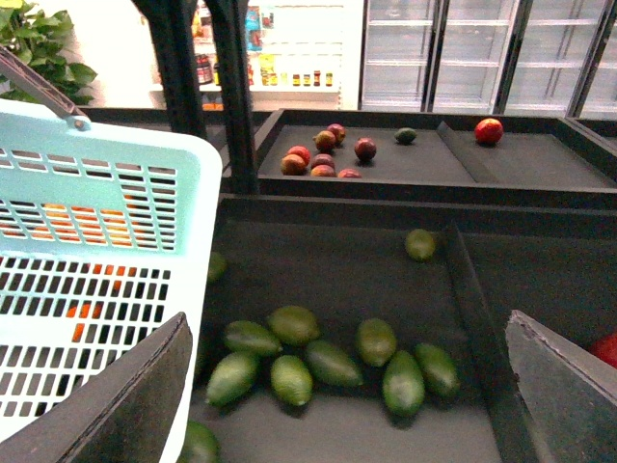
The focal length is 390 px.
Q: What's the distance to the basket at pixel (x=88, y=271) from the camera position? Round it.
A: 46 centimeters.
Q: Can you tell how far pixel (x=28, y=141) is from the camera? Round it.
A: 34 centimeters.
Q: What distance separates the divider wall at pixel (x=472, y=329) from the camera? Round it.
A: 66 centimeters.
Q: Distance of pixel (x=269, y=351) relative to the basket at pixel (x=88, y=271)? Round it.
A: 27 centimeters.
